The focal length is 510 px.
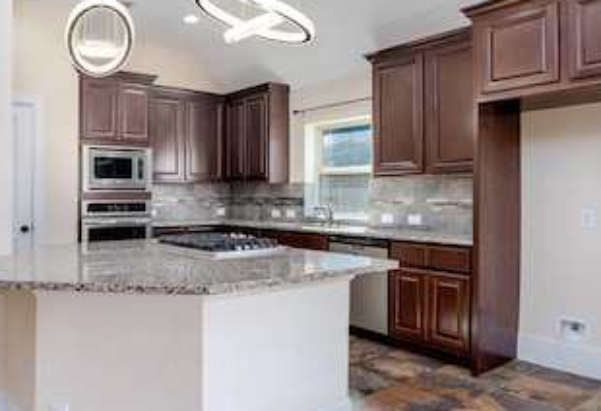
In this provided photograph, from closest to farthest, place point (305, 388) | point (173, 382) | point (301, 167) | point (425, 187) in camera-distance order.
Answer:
1. point (173, 382)
2. point (305, 388)
3. point (425, 187)
4. point (301, 167)

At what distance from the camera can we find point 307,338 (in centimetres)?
247

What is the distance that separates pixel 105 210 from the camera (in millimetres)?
4838

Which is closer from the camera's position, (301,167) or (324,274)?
(324,274)

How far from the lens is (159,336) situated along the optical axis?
203cm

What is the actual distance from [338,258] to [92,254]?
126 cm

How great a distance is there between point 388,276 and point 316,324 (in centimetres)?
182

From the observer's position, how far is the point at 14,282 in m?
1.75

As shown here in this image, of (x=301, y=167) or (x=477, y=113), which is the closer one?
(x=477, y=113)

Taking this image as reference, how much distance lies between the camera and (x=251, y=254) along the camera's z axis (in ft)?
8.33

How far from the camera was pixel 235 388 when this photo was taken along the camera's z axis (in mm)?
2150

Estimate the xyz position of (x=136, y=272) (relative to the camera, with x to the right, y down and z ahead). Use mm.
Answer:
(-665, 268, 1962)

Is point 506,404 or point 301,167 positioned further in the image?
point 301,167

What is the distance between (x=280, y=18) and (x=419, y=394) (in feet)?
7.83

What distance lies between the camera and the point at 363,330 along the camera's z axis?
4.49m

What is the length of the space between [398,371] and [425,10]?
9.07 ft

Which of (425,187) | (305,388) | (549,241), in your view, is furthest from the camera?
(425,187)

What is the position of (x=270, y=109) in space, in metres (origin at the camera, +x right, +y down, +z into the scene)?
(-0.38, -1.07, 5.64)

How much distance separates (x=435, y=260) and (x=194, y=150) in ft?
10.2

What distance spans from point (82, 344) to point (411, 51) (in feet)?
11.3

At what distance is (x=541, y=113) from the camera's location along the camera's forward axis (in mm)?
3954

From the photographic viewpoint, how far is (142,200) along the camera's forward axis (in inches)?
200

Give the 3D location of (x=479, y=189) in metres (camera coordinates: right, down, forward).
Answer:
(1.18, -0.12, 3.69)
